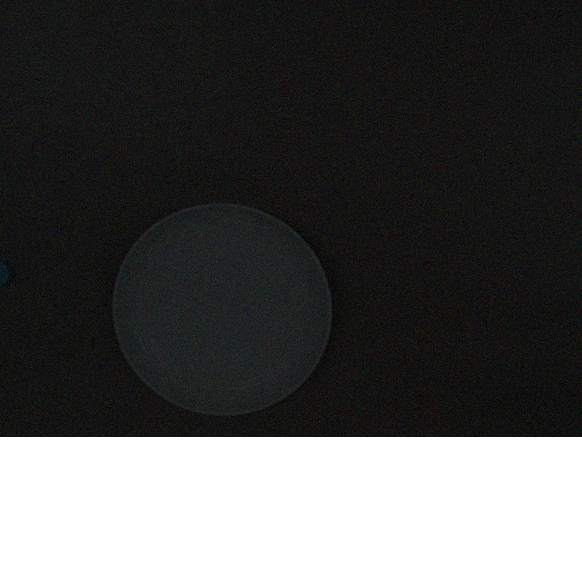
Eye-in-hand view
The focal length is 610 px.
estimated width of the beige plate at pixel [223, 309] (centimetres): 20.0
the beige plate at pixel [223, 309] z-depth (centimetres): 57.4
